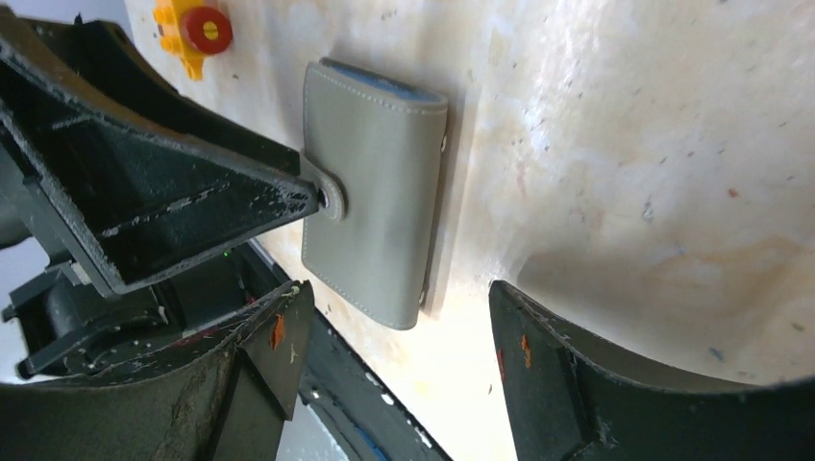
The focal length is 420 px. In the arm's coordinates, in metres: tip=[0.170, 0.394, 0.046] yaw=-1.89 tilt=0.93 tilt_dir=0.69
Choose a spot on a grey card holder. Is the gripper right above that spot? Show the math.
Grey card holder: at (375, 120)
Spot straight below the gripper: (460, 261)
Gap right in the picture ≈ -0.025 m
Gap up in the picture ≈ 0.055 m
Picture right, in the arm's axes = (cos(yaw), sin(yaw)) = (cos(-1.89), sin(-1.89)) = (-0.314, -0.949)
Picture up, in the arm's axes = (-sin(yaw), cos(yaw)) = (0.949, -0.314)
Move = gap right × picture right + gap up × picture up = -0.025 × (-0.314, -0.949) + 0.055 × (0.949, -0.314) = (0.060, 0.006) m
Goal = tip + move = (0.170, 0.394) + (0.060, 0.006) = (0.230, 0.400) m
Distance to move = √(0.060² + 0.006²) = 0.060 m
Lined up (within 0.02 m)? 0.060 ≥ 0.02, so no
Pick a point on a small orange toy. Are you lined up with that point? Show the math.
Small orange toy: at (193, 26)
Spot straight below the gripper: (460, 261)
Gap right in the picture ≈ -0.193 m
Gap up in the picture ≈ 0.090 m
Picture right, in the arm's axes = (cos(yaw), sin(yaw)) = (cos(-1.89), sin(-1.89)) = (-0.314, -0.949)
Picture up, in the arm's axes = (-sin(yaw), cos(yaw)) = (0.949, -0.314)
Move = gap right × picture right + gap up × picture up = -0.193 × (-0.314, -0.949) + 0.090 × (0.949, -0.314) = (0.146, 0.155) m
Goal = tip + move = (0.170, 0.394) + (0.146, 0.155) = (0.316, 0.549) m
Distance to move = √(0.146² + 0.155²) = 0.213 m
Lined up (within 0.02 m)? 0.213 ≥ 0.02, so no
